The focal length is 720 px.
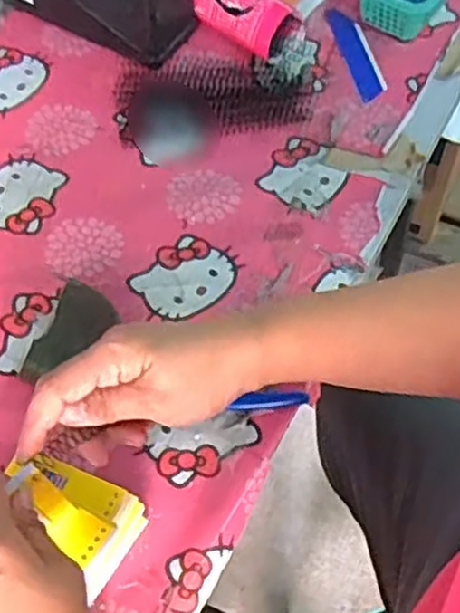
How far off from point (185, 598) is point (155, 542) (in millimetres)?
45

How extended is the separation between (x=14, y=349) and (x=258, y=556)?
2.407ft

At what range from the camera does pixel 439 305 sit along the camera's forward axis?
397 millimetres

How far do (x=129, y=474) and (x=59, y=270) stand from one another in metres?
0.20

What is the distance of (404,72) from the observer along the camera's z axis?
730 mm

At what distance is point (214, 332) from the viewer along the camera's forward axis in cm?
40.0

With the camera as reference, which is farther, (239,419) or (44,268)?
(44,268)

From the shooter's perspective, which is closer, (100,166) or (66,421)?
(66,421)

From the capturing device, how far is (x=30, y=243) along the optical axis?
64.4 centimetres

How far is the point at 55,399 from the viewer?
383mm

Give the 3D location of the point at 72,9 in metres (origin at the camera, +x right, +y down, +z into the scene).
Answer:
(-0.151, -0.285, 0.743)

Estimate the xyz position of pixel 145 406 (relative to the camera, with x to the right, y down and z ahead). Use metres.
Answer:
(-0.046, 0.055, 0.393)

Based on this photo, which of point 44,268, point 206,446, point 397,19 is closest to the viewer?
point 206,446

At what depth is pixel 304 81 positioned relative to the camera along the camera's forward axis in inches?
28.70

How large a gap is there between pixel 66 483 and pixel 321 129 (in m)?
0.41

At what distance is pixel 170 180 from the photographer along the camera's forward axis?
0.67 meters

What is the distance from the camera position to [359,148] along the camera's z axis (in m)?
0.69

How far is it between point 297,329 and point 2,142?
0.43m

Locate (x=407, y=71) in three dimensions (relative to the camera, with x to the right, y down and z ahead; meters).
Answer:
(0.177, -0.231, 0.731)

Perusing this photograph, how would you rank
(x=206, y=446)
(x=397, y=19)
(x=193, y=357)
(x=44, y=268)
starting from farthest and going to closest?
(x=397, y=19)
(x=44, y=268)
(x=206, y=446)
(x=193, y=357)

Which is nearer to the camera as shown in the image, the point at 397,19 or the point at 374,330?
the point at 374,330

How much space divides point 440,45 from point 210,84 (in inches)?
9.32

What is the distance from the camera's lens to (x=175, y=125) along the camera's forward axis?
701 millimetres
